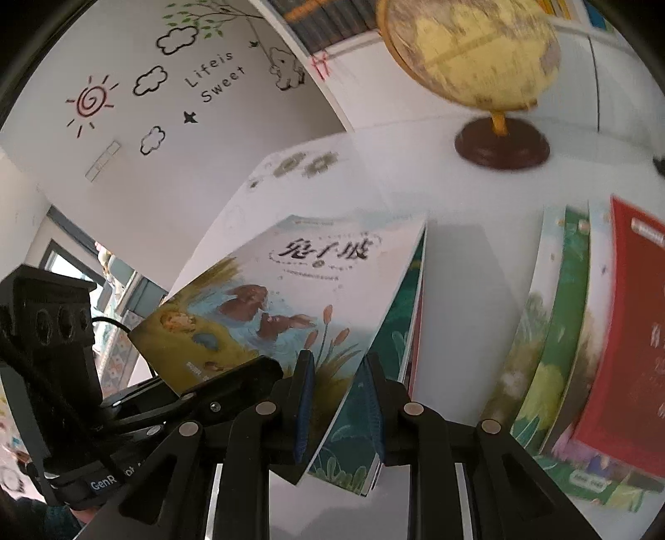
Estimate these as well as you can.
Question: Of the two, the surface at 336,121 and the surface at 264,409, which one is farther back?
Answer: surface at 336,121

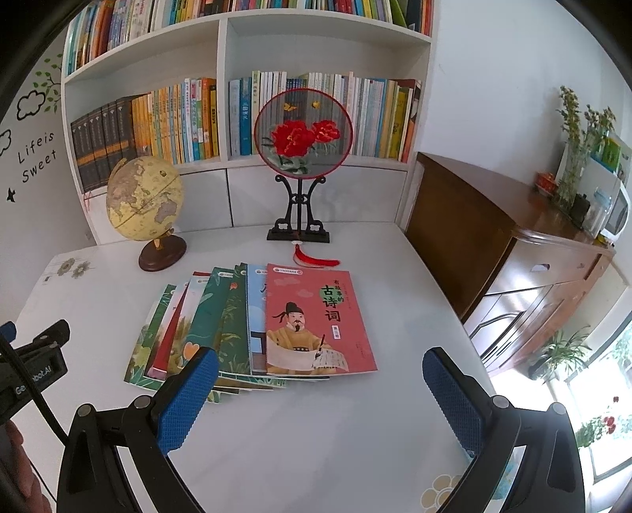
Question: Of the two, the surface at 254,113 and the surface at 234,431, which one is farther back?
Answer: surface at 254,113

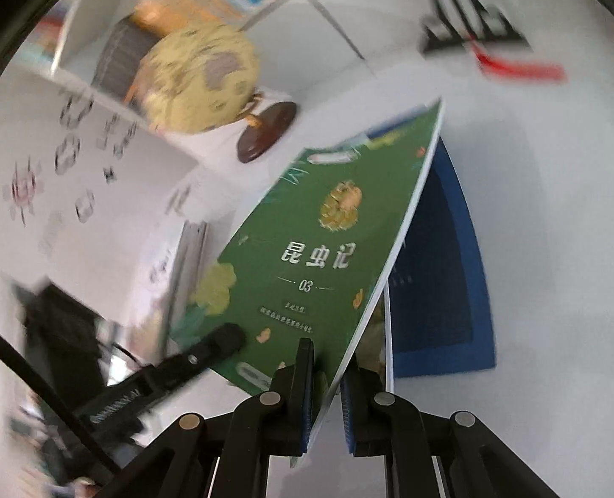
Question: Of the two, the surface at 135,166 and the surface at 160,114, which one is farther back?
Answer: surface at 135,166

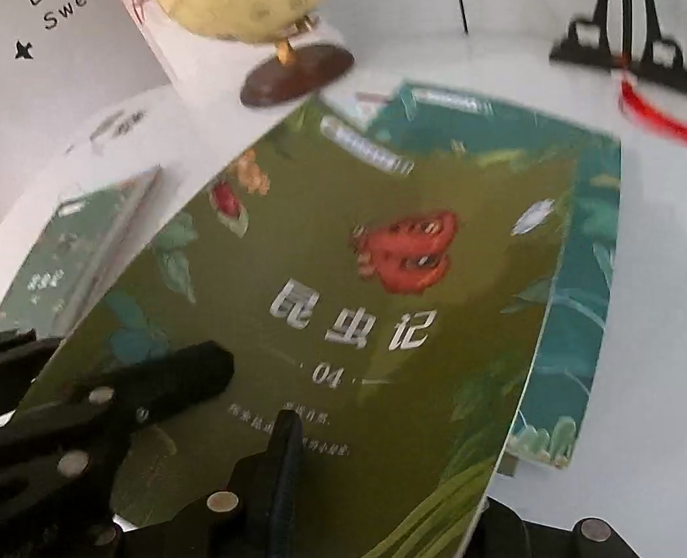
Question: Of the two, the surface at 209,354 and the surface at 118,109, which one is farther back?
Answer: surface at 118,109

